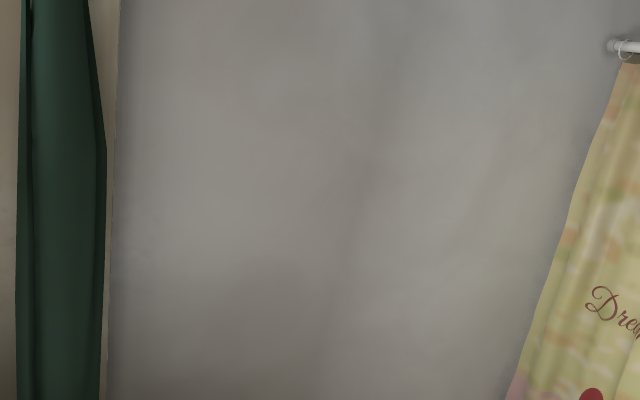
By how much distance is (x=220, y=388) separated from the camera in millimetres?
1316

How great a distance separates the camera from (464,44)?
123.2 cm

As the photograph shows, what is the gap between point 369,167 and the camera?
125.3 centimetres

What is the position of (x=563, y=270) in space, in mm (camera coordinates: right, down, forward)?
(707, 205, 1506)

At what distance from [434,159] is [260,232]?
47.5 centimetres

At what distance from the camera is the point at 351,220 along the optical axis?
4.217ft

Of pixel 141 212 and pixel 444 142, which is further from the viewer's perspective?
pixel 444 142

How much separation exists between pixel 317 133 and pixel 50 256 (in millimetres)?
607

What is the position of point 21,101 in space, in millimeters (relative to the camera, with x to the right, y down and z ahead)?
(-423, -140, 735)

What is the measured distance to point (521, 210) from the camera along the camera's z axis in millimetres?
1473

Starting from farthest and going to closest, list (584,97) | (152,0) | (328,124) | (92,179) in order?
(584,97) > (328,124) > (152,0) > (92,179)

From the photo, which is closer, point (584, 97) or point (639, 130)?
point (639, 130)

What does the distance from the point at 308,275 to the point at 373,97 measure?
18.20 inches

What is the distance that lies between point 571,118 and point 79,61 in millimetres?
1240

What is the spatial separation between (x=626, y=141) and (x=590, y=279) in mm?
388

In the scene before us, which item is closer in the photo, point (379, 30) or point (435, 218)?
point (379, 30)

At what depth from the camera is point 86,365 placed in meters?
0.897

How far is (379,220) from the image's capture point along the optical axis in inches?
51.76

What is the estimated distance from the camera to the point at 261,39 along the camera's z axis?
1064 mm

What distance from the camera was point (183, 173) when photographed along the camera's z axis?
1100mm

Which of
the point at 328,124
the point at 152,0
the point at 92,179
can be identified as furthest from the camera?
the point at 328,124

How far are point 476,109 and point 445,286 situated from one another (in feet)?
1.645

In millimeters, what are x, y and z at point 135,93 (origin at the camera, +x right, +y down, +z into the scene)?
(-361, -208, 1014)
